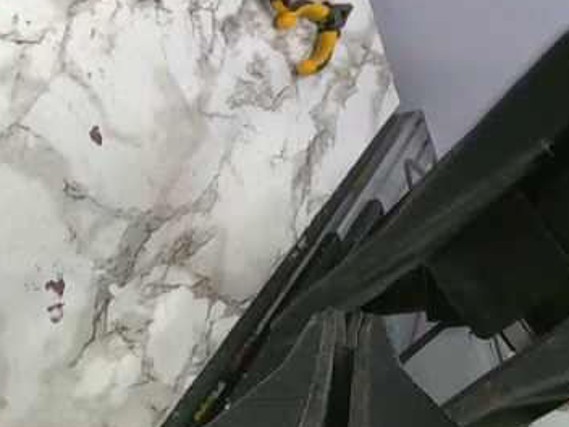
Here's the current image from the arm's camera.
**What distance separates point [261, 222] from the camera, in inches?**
17.5

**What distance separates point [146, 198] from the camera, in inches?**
13.9

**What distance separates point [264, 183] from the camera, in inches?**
18.0

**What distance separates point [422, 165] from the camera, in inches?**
30.0

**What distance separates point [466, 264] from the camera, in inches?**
8.3

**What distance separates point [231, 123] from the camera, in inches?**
17.1

